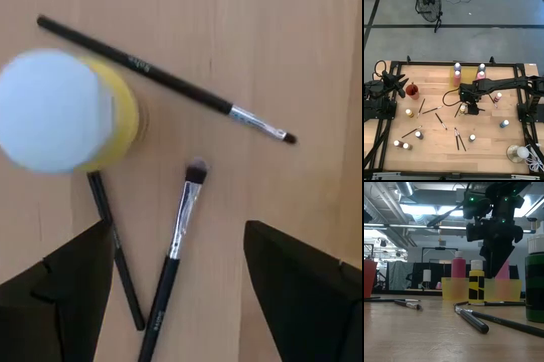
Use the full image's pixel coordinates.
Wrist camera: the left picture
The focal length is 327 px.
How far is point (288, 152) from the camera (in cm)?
16.5
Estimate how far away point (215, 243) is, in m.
0.175
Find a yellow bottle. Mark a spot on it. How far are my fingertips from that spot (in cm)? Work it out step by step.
Where the fingertips would meet: pixel (184, 234), depth ≈ 10.9 cm
Yellow bottle: pixel (63, 113), depth ≈ 7.0 cm
Ahead = object depth - fingertip depth = 7.0 - 10.9 = -3.9 cm
Right of the fingertips ≈ -3.0 cm
Down from the fingertips ≈ -3.2 cm
Total distance = √(ahead² + right² + down²) = √((-3.9)² + (-3.0)² + (-3.2)²) = 5.9 cm
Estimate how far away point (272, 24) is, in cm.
15.6
